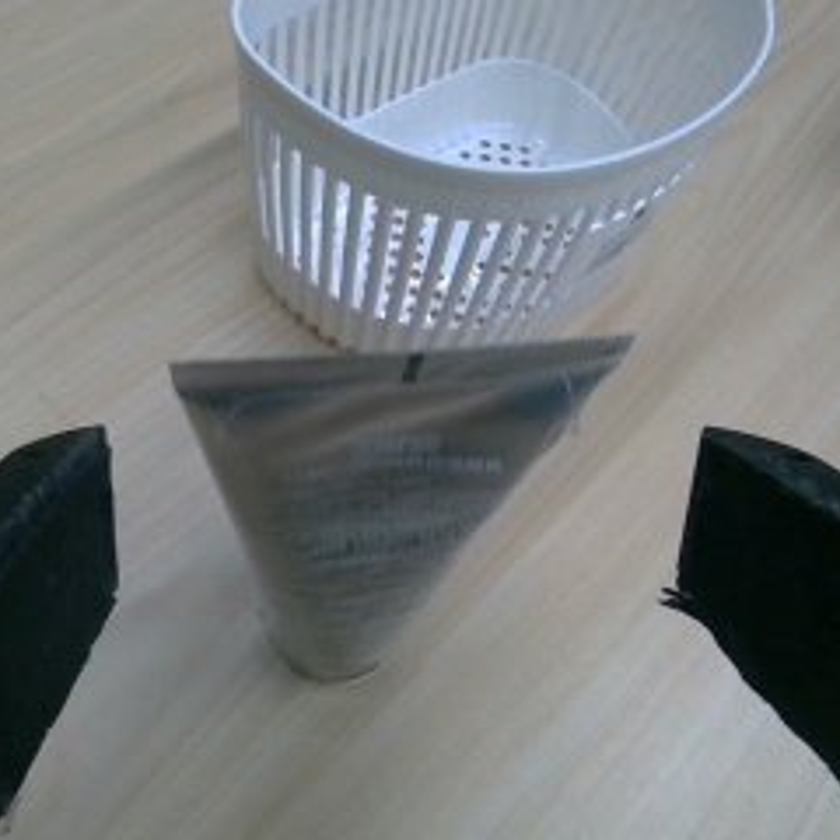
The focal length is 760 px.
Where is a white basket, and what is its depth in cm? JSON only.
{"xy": [474, 131], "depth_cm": 32.3}
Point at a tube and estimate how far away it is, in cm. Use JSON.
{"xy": [372, 449], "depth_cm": 11.3}
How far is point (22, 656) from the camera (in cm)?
7.3
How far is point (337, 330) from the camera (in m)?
0.259
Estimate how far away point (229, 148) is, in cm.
31.4
